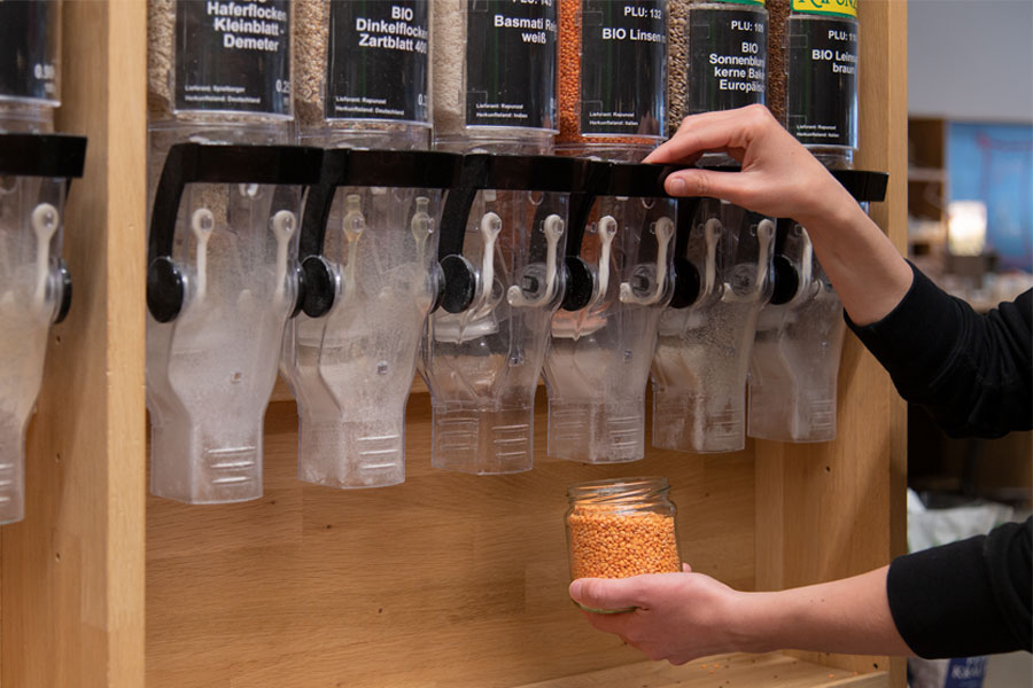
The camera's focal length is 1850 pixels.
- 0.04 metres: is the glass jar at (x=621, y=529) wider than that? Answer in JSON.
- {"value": true}
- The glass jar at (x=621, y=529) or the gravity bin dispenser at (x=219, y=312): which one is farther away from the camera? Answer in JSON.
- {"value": "glass jar"}
